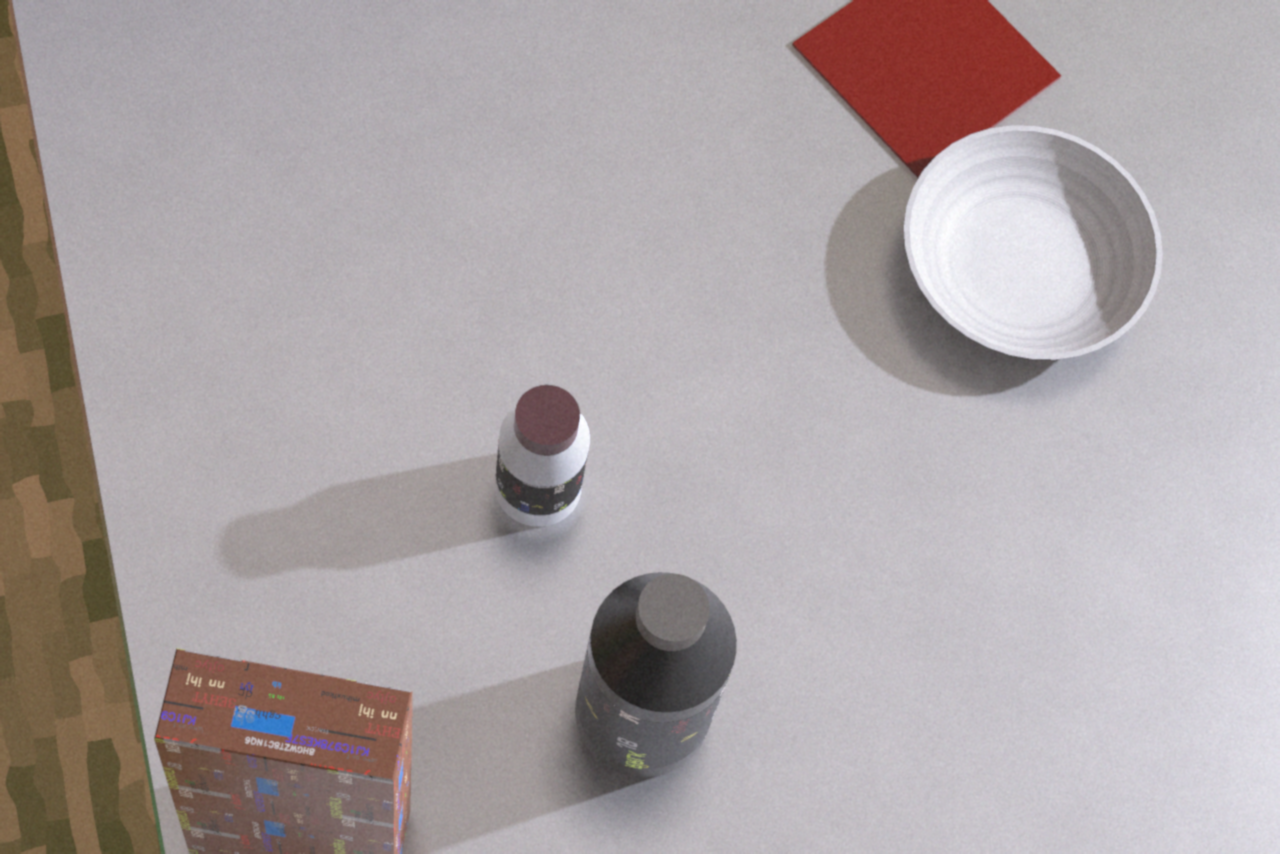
The bottle near [541, 457] lies at roughly 1.19 meters from the camera.
In camera coordinates, the tile near [926, 70] has a depth of 1.37 meters.
Subtracting the depth of the box near [284, 759] from that of the bowl near [1033, 242] gives 0.33 meters.
Measured from the camera, the farther of the surface at [700, 637] and the surface at [937, 295] is the surface at [937, 295].
